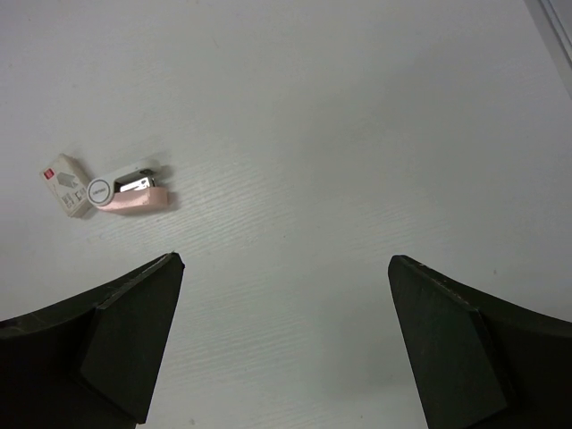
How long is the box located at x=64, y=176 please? That's around 5.7 cm.
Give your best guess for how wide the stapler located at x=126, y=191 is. I'd estimate 3.9 cm.
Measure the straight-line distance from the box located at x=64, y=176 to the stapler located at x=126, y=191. It comes to 7.2 cm.
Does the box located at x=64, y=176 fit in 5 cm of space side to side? yes
